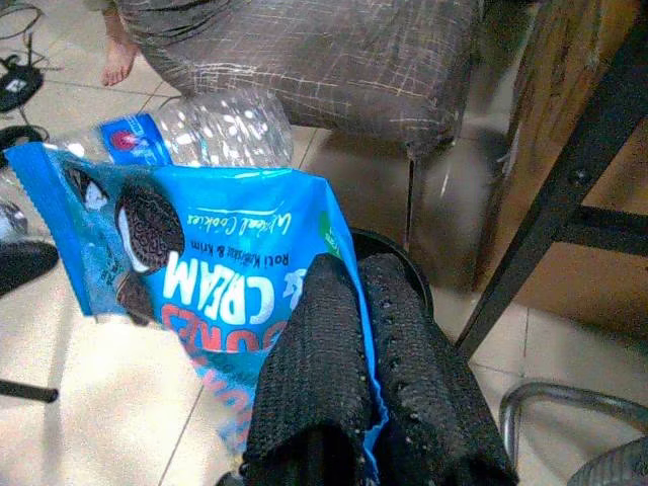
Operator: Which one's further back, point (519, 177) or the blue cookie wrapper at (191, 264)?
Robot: point (519, 177)
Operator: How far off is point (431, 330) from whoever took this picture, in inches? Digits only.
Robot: 2.7
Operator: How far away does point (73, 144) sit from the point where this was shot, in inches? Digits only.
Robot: 6.4
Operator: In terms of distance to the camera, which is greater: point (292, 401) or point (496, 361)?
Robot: point (496, 361)
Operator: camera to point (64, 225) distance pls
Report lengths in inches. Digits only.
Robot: 6.5
